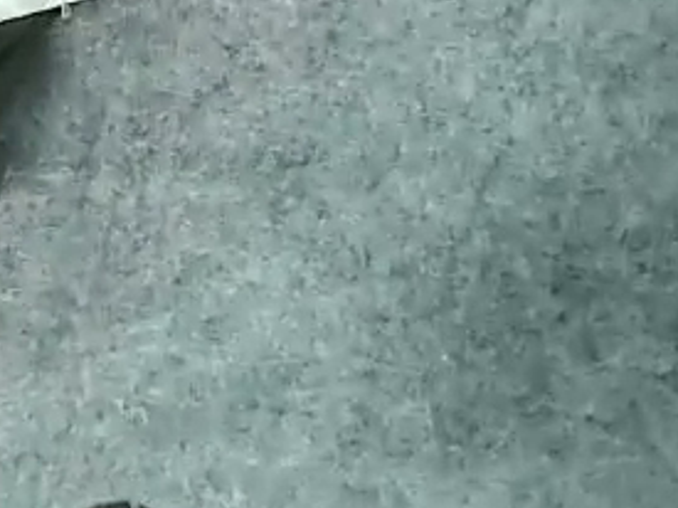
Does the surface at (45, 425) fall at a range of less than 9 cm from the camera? No
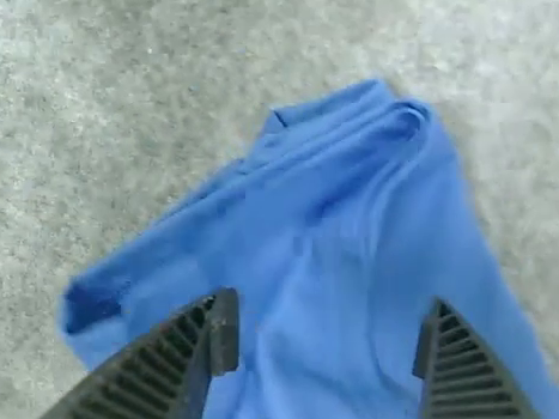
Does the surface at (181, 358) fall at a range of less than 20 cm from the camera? Yes
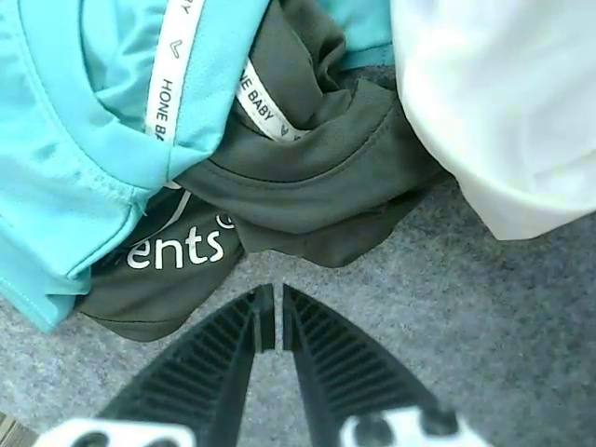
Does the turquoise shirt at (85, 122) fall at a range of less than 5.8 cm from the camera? No
